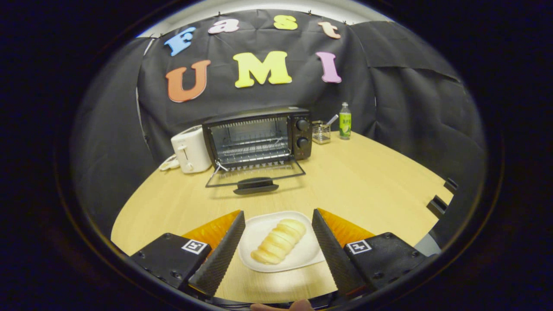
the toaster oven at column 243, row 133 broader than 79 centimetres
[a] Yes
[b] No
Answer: [b] No
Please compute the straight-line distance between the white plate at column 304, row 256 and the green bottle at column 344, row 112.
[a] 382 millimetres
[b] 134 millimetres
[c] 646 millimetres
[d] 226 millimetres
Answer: [c] 646 millimetres
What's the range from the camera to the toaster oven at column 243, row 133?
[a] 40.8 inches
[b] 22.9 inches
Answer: [b] 22.9 inches
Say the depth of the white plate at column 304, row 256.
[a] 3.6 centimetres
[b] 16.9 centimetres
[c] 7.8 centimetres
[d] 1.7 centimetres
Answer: [b] 16.9 centimetres
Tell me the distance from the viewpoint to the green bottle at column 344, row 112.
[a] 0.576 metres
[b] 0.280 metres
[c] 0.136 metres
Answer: [a] 0.576 metres
